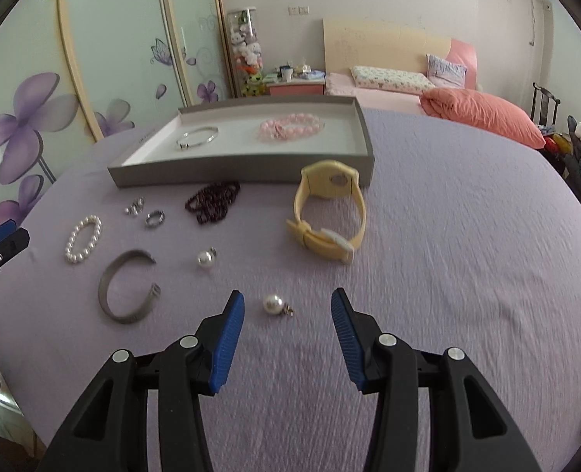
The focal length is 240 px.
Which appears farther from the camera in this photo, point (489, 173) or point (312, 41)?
point (312, 41)

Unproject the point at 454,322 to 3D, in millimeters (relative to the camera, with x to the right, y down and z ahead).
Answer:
(109, 58, 123)

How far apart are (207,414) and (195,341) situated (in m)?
0.071

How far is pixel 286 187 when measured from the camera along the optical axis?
0.736ft

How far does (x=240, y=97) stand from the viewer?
1.982m

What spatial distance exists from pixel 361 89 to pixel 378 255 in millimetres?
1675

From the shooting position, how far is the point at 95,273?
172mm

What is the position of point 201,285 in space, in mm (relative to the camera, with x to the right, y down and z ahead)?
(-63, 35, 160)

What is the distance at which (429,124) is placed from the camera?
0.331 metres

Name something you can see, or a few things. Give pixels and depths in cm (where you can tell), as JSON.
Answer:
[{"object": "silver ring", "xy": [155, 218]}, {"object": "grey tray", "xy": [242, 170], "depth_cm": 22.1}, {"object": "pink bead bracelet", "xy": [292, 127]}, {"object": "thin silver bangle", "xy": [197, 137]}, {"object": "open grey cuff bangle", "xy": [128, 285]}, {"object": "loose pearl earring", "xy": [274, 304], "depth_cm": 13.9}]

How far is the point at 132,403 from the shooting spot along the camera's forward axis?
0.046 metres

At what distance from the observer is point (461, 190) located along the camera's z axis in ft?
0.688

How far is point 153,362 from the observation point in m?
0.066

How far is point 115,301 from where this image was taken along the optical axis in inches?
5.96

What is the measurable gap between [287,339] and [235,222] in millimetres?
109

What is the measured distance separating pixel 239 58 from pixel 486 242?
2163 mm

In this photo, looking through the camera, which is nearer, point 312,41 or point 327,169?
point 327,169

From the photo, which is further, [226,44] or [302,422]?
[226,44]
